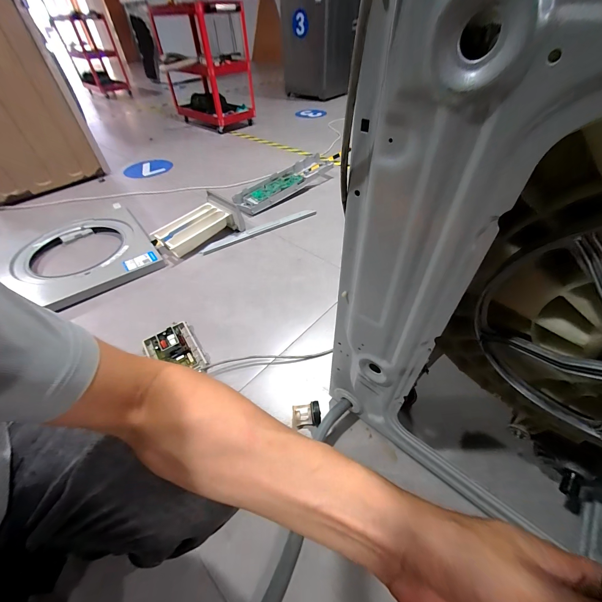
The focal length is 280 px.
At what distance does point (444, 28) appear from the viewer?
0.527ft

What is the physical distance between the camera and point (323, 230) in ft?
3.885

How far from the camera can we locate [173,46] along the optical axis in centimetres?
199.9

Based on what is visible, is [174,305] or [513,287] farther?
[174,305]

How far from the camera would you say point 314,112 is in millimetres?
2321

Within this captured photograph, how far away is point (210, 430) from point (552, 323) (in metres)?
0.336

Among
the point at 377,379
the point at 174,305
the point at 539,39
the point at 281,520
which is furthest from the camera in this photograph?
the point at 174,305

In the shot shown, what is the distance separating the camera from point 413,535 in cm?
16.6

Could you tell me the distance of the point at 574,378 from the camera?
295 mm

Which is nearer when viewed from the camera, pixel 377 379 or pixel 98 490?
pixel 98 490

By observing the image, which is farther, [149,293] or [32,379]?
[149,293]

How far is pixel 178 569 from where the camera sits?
47.9 cm

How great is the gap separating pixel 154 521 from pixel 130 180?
1.828m

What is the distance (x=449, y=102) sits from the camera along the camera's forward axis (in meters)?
0.177

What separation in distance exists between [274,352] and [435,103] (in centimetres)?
65.6

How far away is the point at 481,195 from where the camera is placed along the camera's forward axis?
0.201m

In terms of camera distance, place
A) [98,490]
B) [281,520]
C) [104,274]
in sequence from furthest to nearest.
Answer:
1. [104,274]
2. [98,490]
3. [281,520]

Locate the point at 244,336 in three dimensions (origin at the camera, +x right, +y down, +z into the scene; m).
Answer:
(-0.167, 0.106, 0.818)

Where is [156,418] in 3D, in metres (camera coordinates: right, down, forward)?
(-0.121, 0.098, 0.232)

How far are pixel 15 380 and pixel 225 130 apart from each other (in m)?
2.285

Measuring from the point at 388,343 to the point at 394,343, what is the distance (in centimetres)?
1.0

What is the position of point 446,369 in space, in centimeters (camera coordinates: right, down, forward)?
(37.2, 17.5, 70.7)
